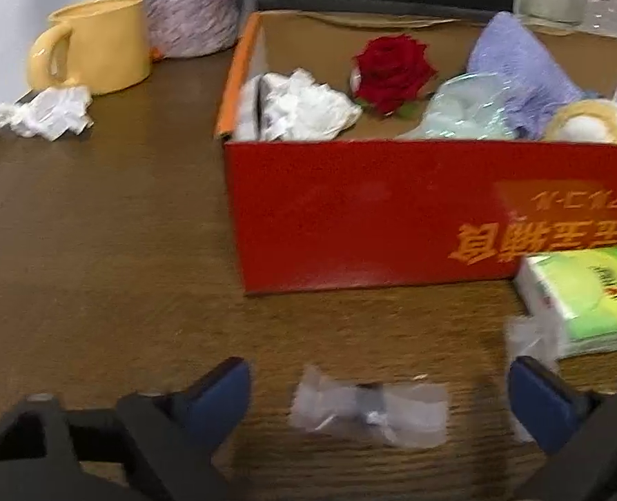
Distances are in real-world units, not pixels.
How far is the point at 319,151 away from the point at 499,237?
0.276ft

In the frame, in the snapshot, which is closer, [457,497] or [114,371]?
[457,497]

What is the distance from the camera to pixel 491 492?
5.45 inches

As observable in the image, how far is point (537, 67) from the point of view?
0.316 m

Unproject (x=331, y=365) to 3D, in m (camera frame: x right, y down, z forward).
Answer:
(0.008, 0.042, 0.185)

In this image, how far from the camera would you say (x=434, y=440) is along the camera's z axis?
15.4cm

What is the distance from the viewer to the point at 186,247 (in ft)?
0.802

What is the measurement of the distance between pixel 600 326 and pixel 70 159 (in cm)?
32.8

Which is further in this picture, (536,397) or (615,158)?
(615,158)

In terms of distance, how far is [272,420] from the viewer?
0.166m

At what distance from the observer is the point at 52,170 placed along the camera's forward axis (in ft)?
1.032

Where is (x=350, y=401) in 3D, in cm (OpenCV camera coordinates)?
(1.3, 5.0, 16.4)

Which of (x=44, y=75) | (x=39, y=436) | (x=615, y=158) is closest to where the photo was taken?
(x=39, y=436)

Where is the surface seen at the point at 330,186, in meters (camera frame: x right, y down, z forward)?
(0.007, -0.022, 0.180)

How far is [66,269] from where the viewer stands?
0.232 meters

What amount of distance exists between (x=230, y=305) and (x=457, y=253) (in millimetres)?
96

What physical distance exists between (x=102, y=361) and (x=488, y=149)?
6.48 inches

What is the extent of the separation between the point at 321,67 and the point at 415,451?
30.2 centimetres

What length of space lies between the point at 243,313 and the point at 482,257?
10.2 cm

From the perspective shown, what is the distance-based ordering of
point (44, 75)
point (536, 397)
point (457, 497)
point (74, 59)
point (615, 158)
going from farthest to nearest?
1. point (74, 59)
2. point (44, 75)
3. point (615, 158)
4. point (457, 497)
5. point (536, 397)

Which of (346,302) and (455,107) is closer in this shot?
(346,302)

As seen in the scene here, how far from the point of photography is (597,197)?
18.9 centimetres

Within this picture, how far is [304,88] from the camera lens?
307 mm
